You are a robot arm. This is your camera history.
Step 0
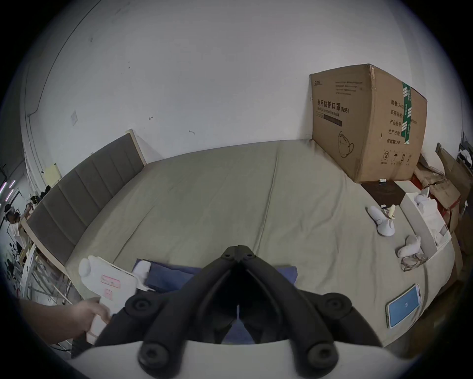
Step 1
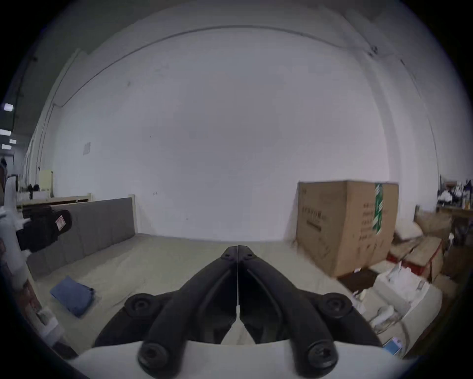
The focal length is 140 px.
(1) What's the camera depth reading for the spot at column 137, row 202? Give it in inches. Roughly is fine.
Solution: 45 in
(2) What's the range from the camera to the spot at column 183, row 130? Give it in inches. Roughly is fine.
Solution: 44 in
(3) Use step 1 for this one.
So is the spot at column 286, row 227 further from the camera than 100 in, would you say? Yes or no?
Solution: no
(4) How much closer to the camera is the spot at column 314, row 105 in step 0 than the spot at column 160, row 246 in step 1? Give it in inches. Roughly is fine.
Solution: 6 in
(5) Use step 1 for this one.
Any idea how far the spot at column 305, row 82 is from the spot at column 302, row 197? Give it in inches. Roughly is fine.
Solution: 46 in
